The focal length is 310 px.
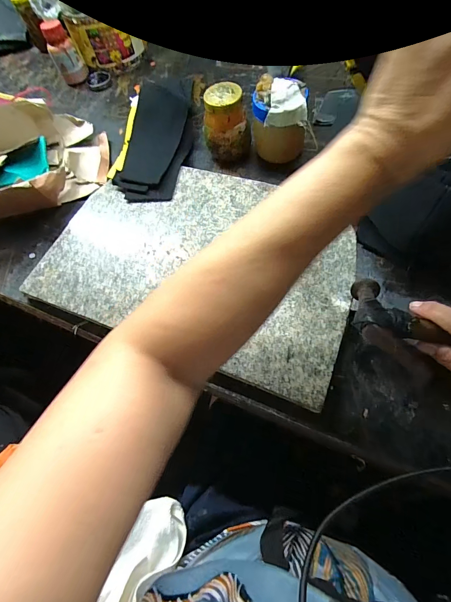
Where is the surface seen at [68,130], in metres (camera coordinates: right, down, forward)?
(-0.282, -0.307, 0.562)

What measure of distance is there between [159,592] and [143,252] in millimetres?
337

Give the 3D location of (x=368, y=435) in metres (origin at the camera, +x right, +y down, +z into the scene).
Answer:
(0.140, 0.131, 0.305)

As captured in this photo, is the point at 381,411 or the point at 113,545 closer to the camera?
the point at 113,545

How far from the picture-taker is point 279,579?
245 millimetres

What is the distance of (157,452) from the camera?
19.1cm

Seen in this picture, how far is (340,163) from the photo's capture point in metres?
0.21

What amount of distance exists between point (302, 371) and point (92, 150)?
49.5 cm

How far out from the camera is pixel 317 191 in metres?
0.21

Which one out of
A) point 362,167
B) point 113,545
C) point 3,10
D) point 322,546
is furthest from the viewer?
point 3,10

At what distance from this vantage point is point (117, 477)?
16.5 centimetres

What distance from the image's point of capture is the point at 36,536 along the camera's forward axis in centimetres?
13.4

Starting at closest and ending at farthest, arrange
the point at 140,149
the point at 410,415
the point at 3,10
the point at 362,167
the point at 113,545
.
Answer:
1. the point at 113,545
2. the point at 362,167
3. the point at 410,415
4. the point at 140,149
5. the point at 3,10

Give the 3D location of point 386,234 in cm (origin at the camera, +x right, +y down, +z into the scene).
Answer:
(19.2, -7.9, 37.1)

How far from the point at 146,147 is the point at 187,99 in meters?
0.19

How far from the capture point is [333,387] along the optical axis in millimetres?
328

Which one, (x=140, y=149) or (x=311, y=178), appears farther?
(x=140, y=149)

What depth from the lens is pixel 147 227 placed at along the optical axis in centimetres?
43.5

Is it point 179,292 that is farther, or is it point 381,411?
point 381,411

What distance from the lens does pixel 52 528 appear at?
5.42 inches

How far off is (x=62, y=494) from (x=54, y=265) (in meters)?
0.35

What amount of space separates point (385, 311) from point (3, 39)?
1.03m
